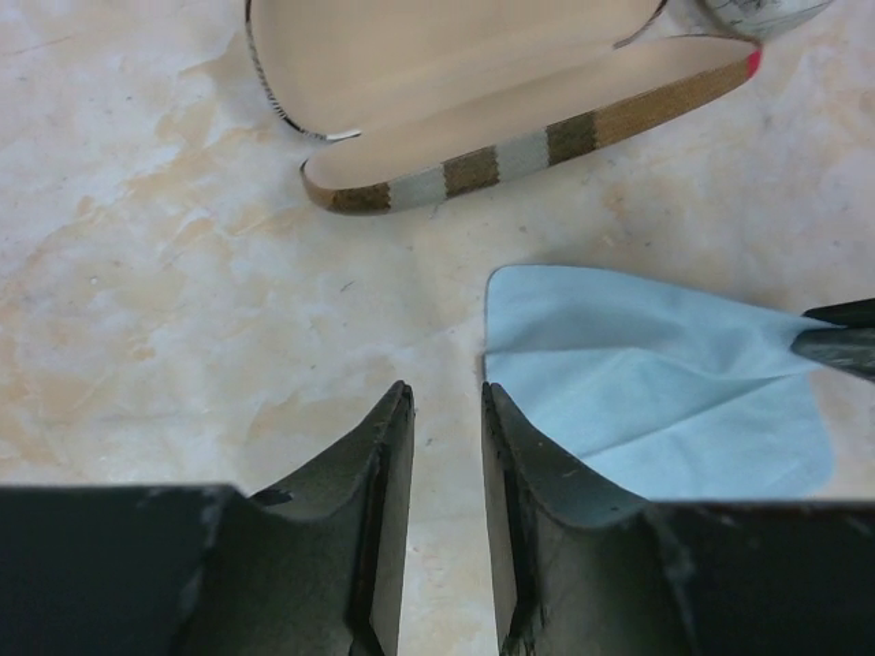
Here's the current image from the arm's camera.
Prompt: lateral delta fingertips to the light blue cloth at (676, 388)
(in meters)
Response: 0.091 m right.

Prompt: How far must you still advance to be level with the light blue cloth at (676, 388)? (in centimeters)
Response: Approximately 3.7 cm.

